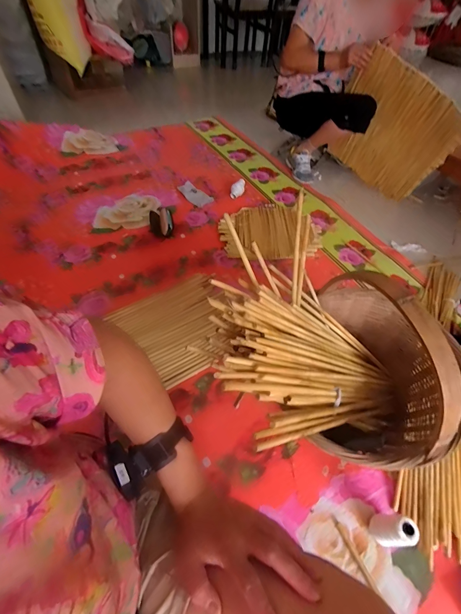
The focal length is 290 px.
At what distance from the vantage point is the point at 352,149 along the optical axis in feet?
4.913

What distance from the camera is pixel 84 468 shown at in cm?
32.7

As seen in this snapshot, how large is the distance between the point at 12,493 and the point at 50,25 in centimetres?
216.5

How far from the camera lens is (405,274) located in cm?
115.5

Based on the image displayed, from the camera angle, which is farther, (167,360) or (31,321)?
(167,360)

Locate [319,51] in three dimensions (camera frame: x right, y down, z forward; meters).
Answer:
(0.385, -1.103, 1.252)

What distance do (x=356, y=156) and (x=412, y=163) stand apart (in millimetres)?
320

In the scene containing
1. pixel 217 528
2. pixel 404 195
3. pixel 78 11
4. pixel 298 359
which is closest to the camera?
pixel 217 528

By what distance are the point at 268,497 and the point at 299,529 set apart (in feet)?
0.286

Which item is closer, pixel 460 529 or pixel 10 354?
pixel 10 354

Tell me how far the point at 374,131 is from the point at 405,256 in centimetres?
62.2

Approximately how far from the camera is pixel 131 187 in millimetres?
1430

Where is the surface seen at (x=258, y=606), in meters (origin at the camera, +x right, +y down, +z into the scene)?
(0.025, 0.270, 0.262)

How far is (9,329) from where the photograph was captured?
17.1 centimetres

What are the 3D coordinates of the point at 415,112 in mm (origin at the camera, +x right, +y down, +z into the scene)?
(746, -783, 1166)

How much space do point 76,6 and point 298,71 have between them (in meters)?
1.593

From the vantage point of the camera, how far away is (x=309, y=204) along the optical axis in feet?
4.646

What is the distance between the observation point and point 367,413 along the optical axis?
0.676 metres

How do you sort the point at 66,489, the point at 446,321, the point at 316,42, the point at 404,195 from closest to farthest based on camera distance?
the point at 66,489
the point at 446,321
the point at 316,42
the point at 404,195

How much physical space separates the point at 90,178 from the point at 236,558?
5.059 ft

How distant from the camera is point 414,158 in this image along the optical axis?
1271 mm

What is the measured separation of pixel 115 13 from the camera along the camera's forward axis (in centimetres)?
182.3

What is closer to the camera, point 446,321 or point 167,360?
point 167,360
